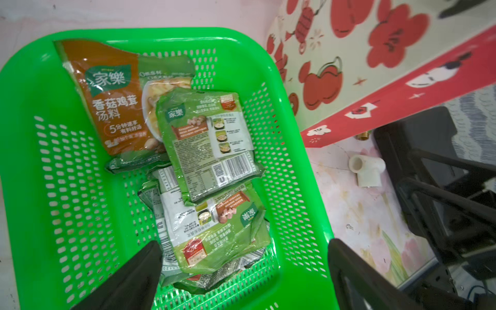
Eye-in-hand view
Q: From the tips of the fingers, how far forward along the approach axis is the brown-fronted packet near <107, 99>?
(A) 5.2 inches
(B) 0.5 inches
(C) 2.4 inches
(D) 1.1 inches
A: A
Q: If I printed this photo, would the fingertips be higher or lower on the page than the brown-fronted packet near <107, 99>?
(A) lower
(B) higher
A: A
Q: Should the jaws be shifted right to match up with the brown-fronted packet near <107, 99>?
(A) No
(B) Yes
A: A
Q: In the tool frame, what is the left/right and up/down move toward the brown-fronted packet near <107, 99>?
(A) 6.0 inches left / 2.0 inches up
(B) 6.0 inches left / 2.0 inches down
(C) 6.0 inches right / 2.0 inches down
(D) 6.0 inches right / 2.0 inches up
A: A
